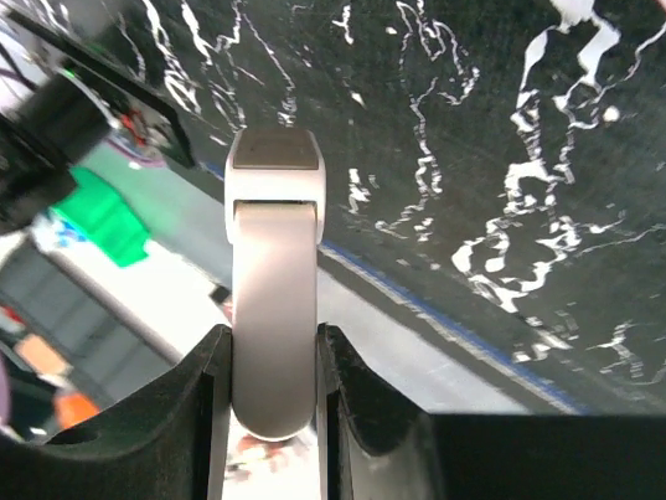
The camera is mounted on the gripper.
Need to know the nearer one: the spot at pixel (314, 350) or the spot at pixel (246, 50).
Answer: the spot at pixel (314, 350)
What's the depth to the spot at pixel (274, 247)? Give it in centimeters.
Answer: 14.1 cm
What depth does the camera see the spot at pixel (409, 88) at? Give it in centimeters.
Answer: 19.6 cm
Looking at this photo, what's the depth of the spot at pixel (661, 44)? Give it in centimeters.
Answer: 12.9 cm
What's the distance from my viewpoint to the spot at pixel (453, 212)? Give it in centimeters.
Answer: 24.2 cm
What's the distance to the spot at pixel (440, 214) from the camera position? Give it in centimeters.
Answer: 24.9 cm
